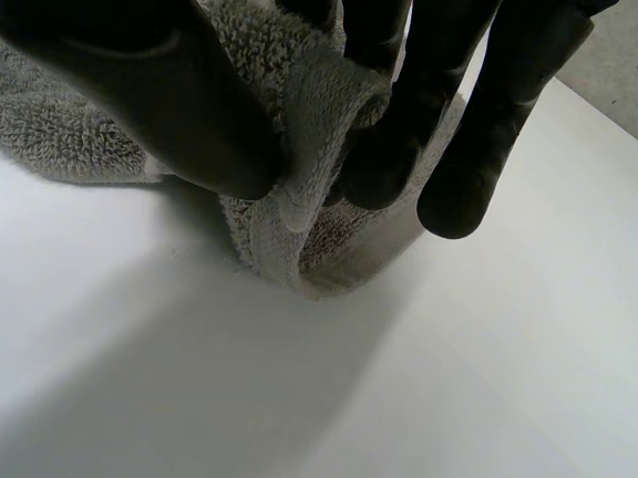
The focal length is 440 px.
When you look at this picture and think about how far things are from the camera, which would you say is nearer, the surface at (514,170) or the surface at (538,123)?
the surface at (514,170)
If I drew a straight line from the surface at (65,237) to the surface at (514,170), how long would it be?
13.3 in
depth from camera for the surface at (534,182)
14.7 in
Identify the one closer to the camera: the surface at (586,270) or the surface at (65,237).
the surface at (65,237)
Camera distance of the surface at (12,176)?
6.5 in
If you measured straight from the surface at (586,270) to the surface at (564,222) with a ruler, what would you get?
1.9 in
